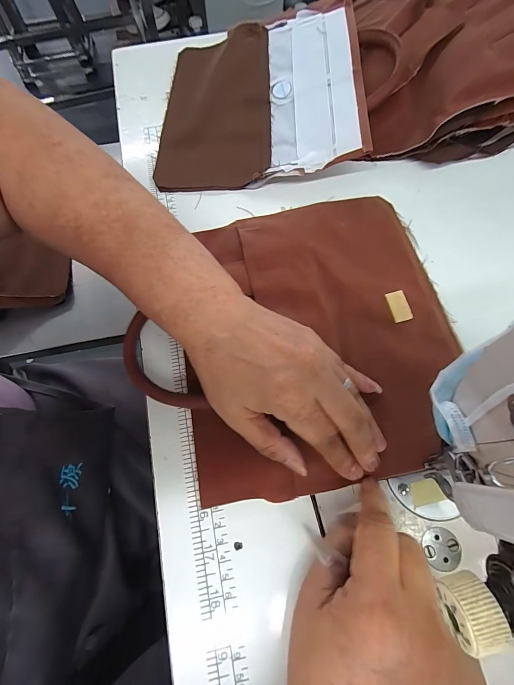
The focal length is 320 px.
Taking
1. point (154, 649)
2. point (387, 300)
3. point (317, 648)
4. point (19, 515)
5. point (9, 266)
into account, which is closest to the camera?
point (317, 648)

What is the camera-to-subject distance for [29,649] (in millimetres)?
171

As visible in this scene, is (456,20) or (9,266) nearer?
(456,20)

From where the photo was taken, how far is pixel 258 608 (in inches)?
7.89

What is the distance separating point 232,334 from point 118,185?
13.2cm

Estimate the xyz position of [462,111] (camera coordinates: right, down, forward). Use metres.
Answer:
(0.187, -0.211, 0.296)

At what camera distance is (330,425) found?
7.91 inches

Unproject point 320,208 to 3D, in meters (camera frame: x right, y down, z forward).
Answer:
(0.063, -0.132, 0.320)

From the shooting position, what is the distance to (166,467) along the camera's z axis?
23.3cm

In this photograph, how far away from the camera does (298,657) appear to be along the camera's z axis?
162 mm

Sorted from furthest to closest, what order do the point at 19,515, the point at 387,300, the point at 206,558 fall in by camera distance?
the point at 387,300 > the point at 206,558 > the point at 19,515

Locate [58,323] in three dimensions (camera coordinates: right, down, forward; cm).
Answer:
(-35.4, -3.4, 57.9)

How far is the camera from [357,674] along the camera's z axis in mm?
142

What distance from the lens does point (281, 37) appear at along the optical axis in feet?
1.283

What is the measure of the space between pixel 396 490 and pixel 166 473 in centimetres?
16.2

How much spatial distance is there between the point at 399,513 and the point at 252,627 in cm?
11.7

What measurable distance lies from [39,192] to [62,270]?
0.427 meters

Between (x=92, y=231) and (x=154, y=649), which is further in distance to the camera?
(x=154, y=649)

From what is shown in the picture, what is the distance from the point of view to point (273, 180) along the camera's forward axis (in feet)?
1.099

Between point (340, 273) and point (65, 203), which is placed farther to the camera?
point (340, 273)

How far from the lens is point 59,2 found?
1579 millimetres

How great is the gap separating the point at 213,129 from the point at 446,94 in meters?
0.233

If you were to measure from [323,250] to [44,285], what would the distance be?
52.4 cm
